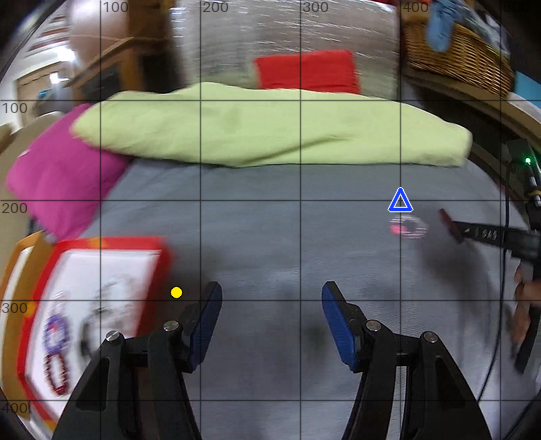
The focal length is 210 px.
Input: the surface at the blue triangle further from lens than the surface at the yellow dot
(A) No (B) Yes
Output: B
